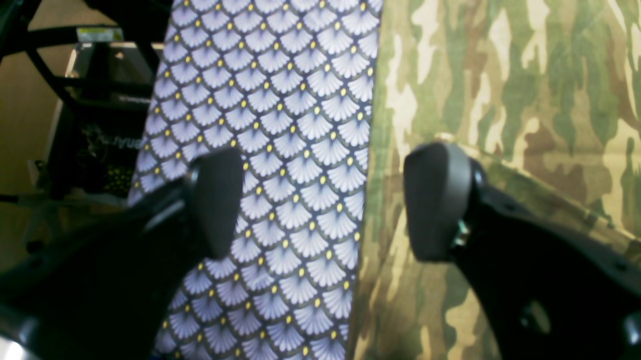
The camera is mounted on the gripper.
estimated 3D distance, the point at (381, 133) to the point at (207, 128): 0.17 m
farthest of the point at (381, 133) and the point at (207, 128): The point at (207, 128)
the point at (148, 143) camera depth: 0.29 m
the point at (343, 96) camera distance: 0.24 m
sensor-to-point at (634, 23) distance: 0.19 m
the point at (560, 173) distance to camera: 0.19 m
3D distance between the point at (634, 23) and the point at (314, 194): 0.27 m
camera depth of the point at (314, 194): 0.24 m
